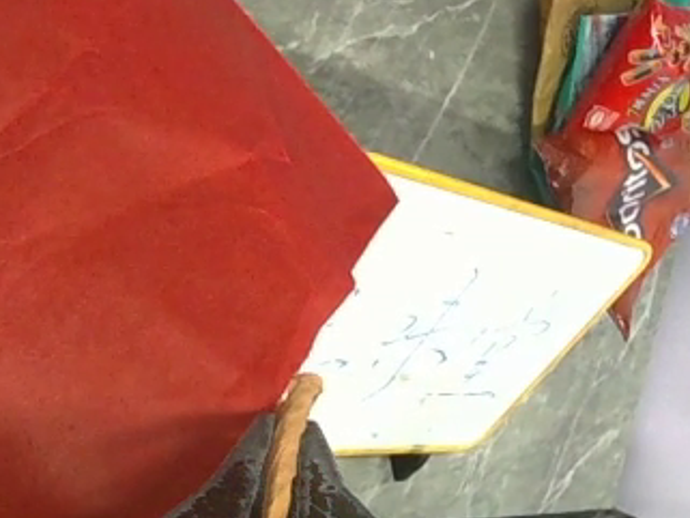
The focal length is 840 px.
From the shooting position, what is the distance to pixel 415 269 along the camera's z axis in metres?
0.46

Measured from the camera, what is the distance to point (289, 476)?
4.39 inches

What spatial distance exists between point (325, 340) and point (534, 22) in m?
0.35

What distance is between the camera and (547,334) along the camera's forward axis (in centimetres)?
58.3

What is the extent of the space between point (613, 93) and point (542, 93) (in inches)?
2.00

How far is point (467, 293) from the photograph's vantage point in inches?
19.59

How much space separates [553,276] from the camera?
1.744ft

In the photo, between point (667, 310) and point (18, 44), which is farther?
point (667, 310)

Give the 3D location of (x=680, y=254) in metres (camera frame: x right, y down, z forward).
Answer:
(0.376, -0.004, 0.954)

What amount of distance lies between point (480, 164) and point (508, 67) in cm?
7.7

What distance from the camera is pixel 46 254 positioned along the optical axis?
16.8cm

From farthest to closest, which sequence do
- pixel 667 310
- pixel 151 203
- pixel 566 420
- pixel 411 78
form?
pixel 667 310, pixel 566 420, pixel 411 78, pixel 151 203

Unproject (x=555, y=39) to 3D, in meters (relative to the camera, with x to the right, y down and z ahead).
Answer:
(0.151, -0.156, 0.621)

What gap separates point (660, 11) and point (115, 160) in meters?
0.52

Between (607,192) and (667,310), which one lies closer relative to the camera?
(607,192)

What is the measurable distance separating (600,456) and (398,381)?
0.42m

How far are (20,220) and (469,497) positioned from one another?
61.0 cm

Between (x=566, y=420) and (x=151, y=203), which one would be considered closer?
(x=151, y=203)

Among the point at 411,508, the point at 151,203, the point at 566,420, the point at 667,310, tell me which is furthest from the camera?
the point at 667,310

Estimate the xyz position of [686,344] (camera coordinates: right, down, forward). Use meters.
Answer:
(0.377, 0.096, 0.931)

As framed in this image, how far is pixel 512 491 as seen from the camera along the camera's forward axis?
29.84 inches

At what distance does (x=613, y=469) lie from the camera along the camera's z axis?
0.89 m

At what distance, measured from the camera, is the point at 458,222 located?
0.45 m
